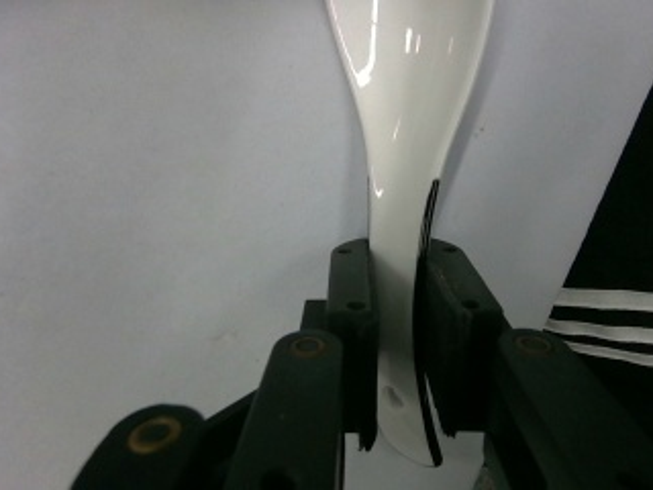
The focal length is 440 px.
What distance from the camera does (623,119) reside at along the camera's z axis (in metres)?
0.102

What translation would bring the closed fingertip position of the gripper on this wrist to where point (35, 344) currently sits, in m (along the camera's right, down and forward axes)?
(-0.089, 0.017, 0.001)

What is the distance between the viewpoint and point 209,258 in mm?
110

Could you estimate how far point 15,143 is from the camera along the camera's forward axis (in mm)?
108

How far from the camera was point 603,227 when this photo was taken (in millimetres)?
158

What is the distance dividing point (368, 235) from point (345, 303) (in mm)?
28

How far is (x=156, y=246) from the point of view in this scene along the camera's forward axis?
0.110 metres

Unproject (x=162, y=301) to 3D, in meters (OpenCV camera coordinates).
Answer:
(-0.040, 0.014, 0.111)

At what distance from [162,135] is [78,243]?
3.3 cm

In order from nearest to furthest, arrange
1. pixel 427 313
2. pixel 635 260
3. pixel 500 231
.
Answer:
pixel 427 313 → pixel 500 231 → pixel 635 260

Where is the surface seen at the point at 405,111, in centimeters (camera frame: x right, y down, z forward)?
(1.6, -2.6, 8.6)

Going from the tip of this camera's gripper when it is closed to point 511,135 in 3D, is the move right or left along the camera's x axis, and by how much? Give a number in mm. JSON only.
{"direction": "right", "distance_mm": 27}

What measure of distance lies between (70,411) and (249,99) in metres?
0.090

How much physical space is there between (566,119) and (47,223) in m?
0.127

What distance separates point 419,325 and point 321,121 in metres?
0.052

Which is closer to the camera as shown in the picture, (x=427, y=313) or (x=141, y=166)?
(x=427, y=313)

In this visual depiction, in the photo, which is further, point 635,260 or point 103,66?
point 635,260

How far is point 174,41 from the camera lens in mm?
104

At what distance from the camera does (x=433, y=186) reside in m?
0.096

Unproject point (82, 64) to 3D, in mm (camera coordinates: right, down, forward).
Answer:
(-56, -42, 106)

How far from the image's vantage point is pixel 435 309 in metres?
0.081

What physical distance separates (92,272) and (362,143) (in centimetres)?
7.2

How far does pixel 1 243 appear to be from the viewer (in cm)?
11.1

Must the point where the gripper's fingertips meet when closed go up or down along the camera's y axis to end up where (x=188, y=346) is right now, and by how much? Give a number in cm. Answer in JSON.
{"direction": "down", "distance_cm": 1.7}

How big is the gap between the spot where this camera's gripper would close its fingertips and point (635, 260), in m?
0.111

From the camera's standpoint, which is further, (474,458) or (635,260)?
(635,260)

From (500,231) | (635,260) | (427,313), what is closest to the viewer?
(427,313)
